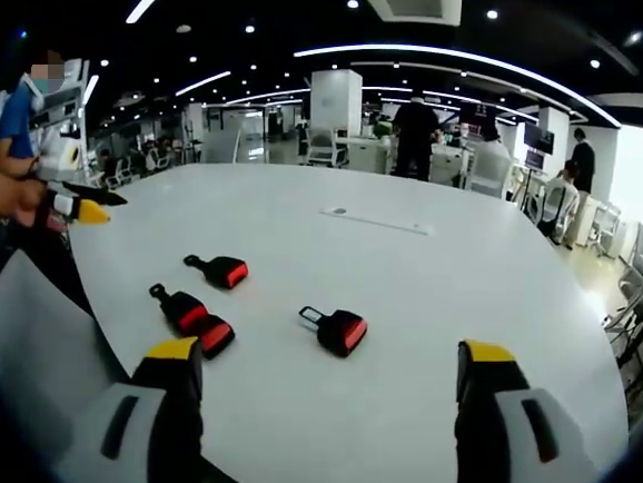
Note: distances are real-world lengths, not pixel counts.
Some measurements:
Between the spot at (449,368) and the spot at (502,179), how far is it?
Around 2.49 metres, point to point.
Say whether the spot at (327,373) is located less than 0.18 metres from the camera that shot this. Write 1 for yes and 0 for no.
0
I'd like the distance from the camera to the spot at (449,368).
Maybe 0.22 metres.
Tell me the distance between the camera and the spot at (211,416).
Estimated at 0.17 metres.
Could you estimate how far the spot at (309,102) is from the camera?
I'd say 5.20 metres.
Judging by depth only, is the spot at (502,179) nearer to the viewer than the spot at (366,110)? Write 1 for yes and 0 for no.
1
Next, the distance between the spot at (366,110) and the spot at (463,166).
Estimated: 4.25 metres.
